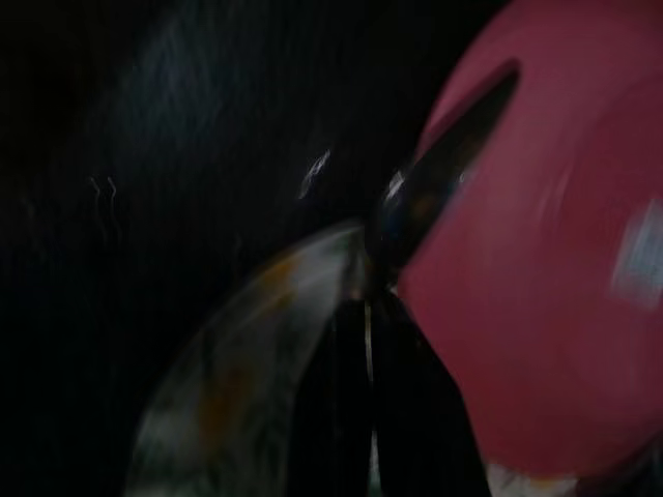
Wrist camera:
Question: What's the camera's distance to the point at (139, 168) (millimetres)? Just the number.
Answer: 118

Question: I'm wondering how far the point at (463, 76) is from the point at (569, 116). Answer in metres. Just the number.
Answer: 0.044

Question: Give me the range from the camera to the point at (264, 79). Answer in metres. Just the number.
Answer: 0.125

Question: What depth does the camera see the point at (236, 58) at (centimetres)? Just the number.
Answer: 12.2

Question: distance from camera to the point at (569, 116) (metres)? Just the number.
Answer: 0.134

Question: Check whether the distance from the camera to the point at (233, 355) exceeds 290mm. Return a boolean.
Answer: false

